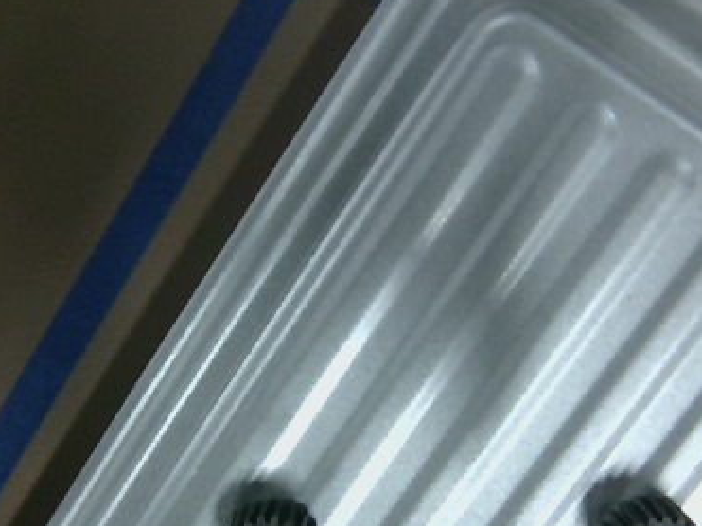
What is the depth value of the point at (678,356)? Answer in a sentence.

It's 19.2 cm away.

What depth does the camera see the point at (405,392) at? Tell me briefly.

19.5 cm.

Find the distance between the point at (405,392) and the point at (368,466). Answer in a sentence.

The distance is about 1.9 cm.

how far away is the point at (545,129) from the camera in this shot
Answer in a sentence.

It's 19.0 cm away.

camera to the point at (566,470) distance pls
Answer in a sentence.

The point at (566,470) sits about 19.5 cm away.

Quick one: depth of the point at (284,332)? Answer in a sentence.

I'd say 19.5 cm.

Give me the range from the camera to the point at (243,420). Tell me briefly.

19.6 cm.

